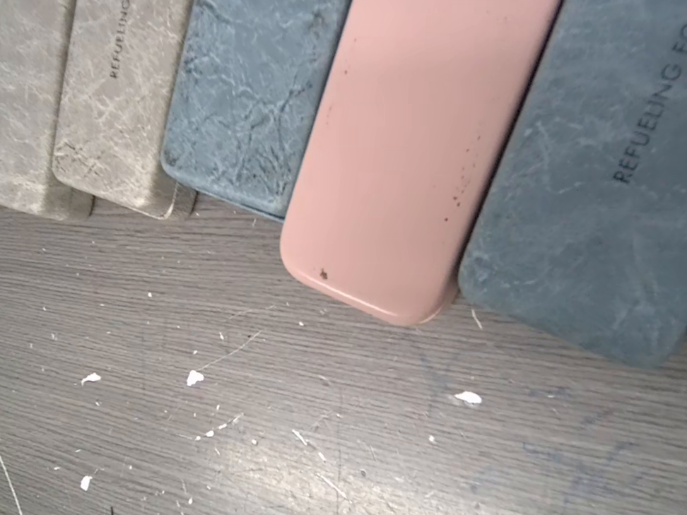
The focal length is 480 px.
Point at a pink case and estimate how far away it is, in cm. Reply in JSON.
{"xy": [423, 122], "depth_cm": 16.5}
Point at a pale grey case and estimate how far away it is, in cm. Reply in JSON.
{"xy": [116, 62], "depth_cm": 21.7}
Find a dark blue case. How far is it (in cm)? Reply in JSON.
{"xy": [643, 122], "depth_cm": 13.6}
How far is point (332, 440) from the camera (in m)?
0.222
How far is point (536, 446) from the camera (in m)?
0.184
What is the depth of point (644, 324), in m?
0.137
